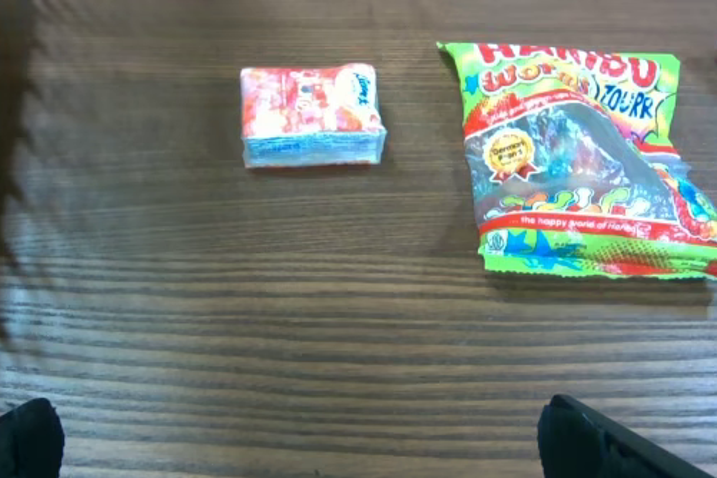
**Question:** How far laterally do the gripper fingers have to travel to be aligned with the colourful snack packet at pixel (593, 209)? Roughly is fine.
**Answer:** Right by 13 cm

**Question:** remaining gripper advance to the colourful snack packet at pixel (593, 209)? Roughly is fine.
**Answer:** 13 cm

